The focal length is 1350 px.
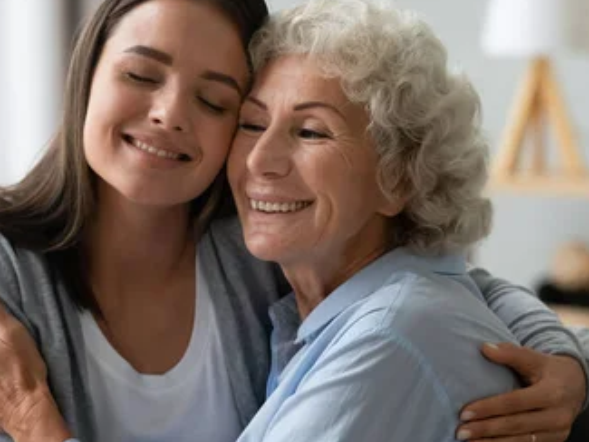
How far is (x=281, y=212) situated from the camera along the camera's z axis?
1.62m

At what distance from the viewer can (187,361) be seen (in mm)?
1734

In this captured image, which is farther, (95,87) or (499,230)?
(499,230)

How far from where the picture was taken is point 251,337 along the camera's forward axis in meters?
1.78

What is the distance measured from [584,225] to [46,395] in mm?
2955

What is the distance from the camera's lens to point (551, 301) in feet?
13.0

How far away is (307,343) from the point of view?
1637mm

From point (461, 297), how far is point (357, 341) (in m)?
0.17

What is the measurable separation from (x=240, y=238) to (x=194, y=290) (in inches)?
4.2

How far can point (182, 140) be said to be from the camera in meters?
1.68

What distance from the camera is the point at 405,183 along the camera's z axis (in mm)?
1623

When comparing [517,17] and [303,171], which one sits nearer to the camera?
[303,171]

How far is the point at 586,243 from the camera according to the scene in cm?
422

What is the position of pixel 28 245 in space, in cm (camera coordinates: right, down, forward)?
(-34, 3, 171)

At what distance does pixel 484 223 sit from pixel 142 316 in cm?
46

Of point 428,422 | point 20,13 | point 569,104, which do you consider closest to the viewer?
point 428,422

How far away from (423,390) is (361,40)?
1.38 ft

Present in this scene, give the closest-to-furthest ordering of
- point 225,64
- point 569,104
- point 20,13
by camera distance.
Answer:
point 225,64
point 20,13
point 569,104

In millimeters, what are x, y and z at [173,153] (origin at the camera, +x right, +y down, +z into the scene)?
(-152, -85, 1689)

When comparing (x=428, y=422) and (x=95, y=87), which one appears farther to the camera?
(x=95, y=87)

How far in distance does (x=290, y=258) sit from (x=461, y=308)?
229mm

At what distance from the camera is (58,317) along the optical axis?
1.67m

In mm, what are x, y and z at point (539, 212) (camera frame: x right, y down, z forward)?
(785, -25, 4378)
